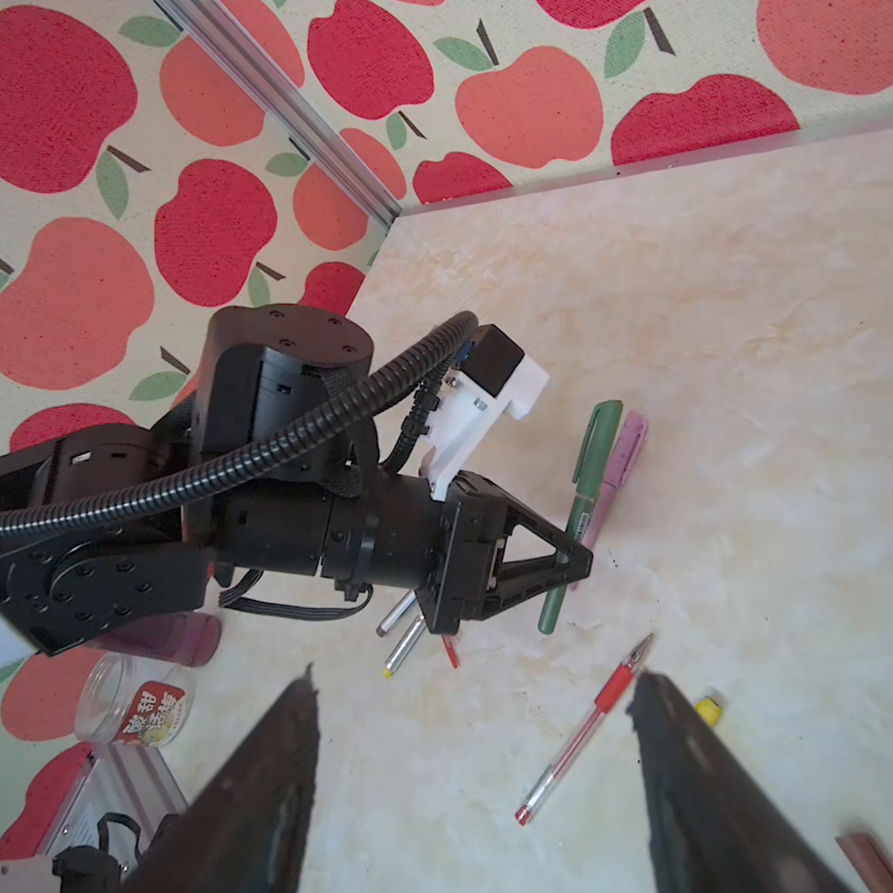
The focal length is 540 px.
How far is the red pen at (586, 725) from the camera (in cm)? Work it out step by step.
Actual size ≈ 14.0 cm
Edge pixels: (518, 821), (653, 634)
Apparent size = √((653 − 518)² + (821 − 634)²) = 231 px
Depth = focal length × actual size ÷ apparent size = 540 × 14.0 ÷ 231 = 32.7 cm
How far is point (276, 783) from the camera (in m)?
0.079
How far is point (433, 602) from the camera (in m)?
0.269
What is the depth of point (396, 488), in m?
0.278
